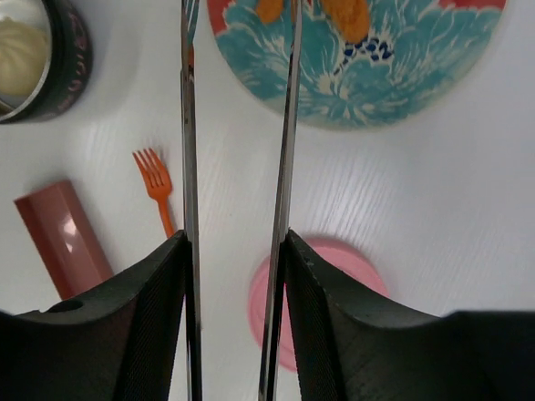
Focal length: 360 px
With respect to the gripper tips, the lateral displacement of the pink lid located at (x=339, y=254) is 8.4 centimetres right.
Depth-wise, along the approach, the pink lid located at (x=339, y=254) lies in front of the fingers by 6.6 centimetres.
